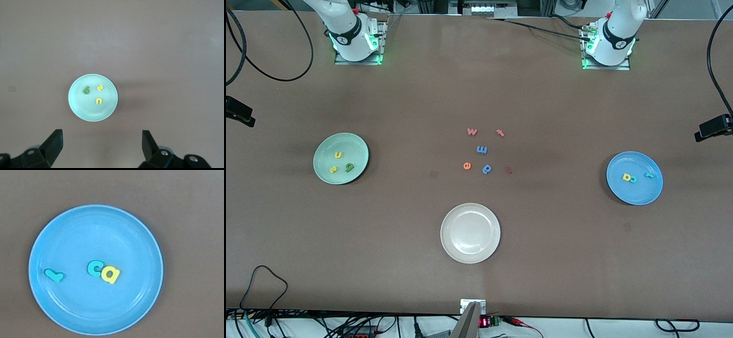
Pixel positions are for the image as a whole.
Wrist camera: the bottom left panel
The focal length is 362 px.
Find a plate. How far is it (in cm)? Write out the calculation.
Pixel: (91, 313)
Endpoints: (28, 261), (163, 278)
Apparent span = √((163 - 28)² + (278 - 261)²) = 136 px
Physical span ≈ 20.0 cm
Depth = focal length × physical span / apparent span = 362 × 20.0 / 136 = 53.2 cm
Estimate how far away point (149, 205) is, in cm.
54.1
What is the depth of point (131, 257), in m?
0.55
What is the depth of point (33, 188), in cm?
52.5
